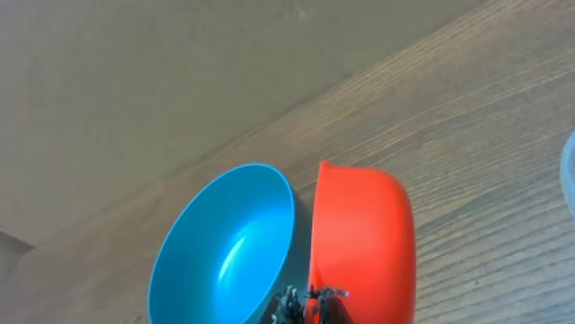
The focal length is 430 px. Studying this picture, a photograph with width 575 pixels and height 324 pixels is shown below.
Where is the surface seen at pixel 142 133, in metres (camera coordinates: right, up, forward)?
(-0.220, 0.044, 0.667)

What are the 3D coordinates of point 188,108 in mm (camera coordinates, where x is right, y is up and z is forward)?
(-141, 78, 626)

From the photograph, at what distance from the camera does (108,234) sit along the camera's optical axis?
76.7 centimetres

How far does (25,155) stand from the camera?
0.718m

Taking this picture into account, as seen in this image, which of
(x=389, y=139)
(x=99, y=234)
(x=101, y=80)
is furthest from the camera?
(x=99, y=234)

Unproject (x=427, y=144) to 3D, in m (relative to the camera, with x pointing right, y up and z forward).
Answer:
(0.140, 0.017, 0.416)

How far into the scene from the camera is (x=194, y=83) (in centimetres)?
59.2

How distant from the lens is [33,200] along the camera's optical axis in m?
0.810

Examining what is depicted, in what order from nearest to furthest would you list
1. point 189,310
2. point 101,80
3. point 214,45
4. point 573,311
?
point 573,311, point 189,310, point 214,45, point 101,80

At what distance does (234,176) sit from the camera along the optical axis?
0.413 metres

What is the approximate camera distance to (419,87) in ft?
1.541

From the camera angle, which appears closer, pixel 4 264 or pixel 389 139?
pixel 389 139

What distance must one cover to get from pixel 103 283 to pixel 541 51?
665mm

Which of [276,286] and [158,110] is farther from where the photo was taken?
[158,110]

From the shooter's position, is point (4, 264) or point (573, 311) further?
point (4, 264)

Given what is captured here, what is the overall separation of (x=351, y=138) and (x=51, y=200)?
0.601m

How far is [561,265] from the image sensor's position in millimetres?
278

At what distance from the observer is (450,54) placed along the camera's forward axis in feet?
1.527

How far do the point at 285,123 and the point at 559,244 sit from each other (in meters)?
0.389

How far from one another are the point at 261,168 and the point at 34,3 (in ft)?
1.172

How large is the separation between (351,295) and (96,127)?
644 mm

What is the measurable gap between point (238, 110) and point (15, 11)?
0.953ft

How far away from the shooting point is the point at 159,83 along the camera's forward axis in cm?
59.3
